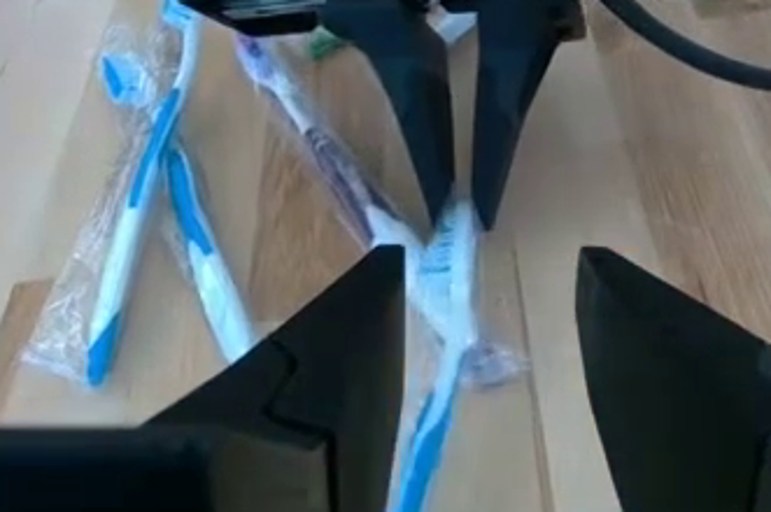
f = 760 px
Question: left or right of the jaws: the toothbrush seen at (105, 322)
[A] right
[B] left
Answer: B

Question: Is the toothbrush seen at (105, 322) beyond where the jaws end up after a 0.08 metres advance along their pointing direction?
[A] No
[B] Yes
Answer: B

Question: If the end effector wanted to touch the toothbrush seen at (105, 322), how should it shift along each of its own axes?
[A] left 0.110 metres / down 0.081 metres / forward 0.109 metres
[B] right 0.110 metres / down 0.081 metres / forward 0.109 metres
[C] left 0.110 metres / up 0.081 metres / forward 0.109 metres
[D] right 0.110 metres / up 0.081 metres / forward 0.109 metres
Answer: A

